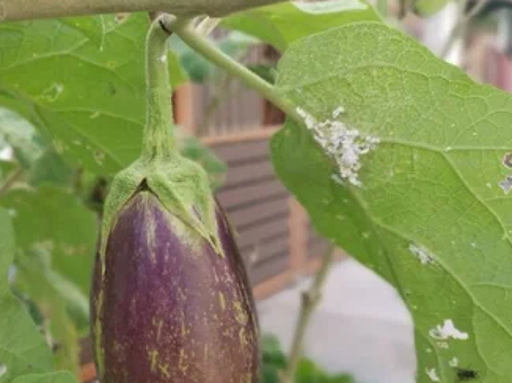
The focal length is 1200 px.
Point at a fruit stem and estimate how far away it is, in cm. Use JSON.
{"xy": [157, 98], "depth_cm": 42.4}
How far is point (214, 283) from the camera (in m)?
0.411
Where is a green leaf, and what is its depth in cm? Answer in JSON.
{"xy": [35, 76], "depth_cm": 52.2}
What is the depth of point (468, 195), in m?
0.430
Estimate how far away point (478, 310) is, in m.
0.439
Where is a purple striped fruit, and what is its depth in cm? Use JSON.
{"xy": [175, 327], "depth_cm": 40.6}
